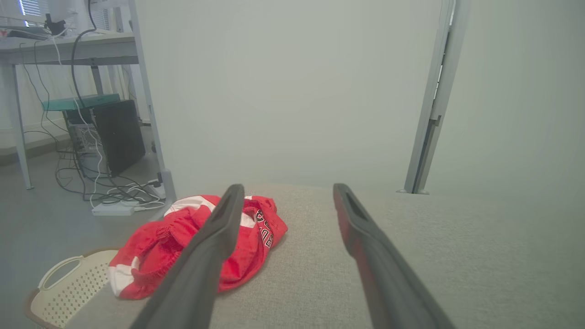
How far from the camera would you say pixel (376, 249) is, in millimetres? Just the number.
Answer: 70
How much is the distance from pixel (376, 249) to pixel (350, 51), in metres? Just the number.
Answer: 0.72
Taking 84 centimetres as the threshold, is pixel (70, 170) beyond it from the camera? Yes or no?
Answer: yes
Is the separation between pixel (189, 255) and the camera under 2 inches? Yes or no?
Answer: no
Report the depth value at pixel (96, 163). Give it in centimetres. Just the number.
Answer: 136
